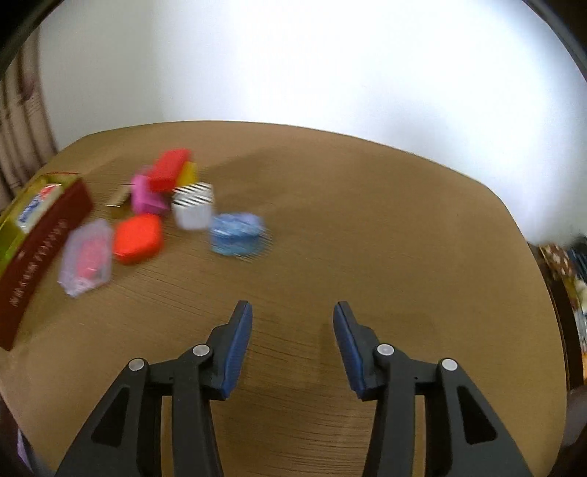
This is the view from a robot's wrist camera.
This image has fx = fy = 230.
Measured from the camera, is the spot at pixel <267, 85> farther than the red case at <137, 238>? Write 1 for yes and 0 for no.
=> 1
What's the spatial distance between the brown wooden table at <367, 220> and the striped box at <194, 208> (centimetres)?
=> 15.2 centimetres
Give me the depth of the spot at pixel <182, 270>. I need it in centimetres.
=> 15.7 centimetres
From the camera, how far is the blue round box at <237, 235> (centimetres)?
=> 15.3 centimetres
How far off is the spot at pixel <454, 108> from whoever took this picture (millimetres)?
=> 256 millimetres
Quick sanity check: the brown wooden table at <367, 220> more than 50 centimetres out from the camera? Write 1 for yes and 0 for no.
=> 0
